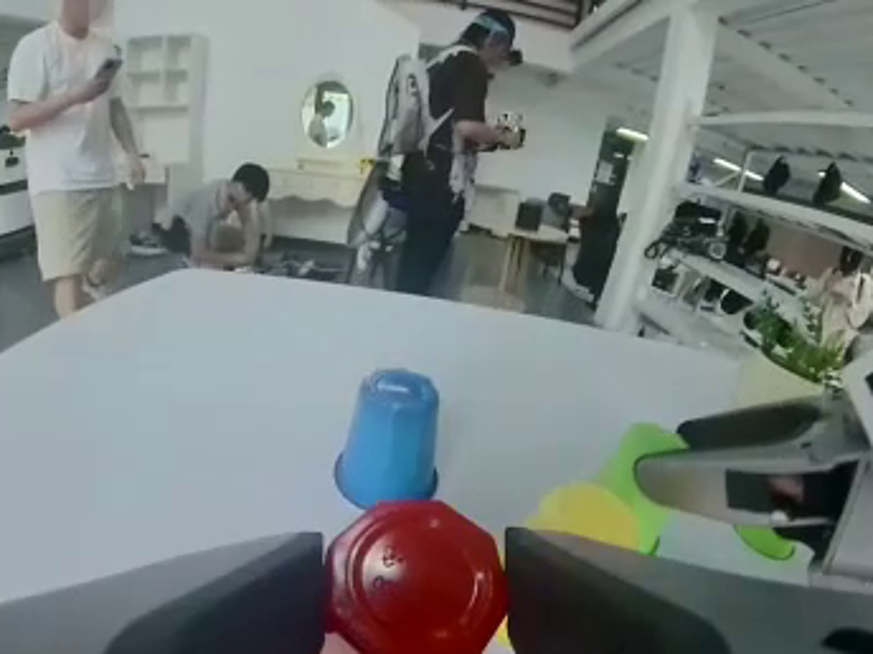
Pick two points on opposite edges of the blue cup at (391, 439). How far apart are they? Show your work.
Real span ≈ 5.2 cm
Edges: (348, 439), (435, 439)
Span in the image = 435 - 348 = 87 px
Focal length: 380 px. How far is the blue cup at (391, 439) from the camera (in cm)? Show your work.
Depth = focal length * real span / span in the image = 380 * 5.2 / 87 = 22.7 cm
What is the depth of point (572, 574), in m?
0.07
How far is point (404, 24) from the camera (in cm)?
291.1
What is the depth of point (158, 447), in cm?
25.6
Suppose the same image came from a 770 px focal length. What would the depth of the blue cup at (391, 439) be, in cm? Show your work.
Depth = focal length * real span / span in the image = 770 * 5.2 / 87 = 46.0 cm
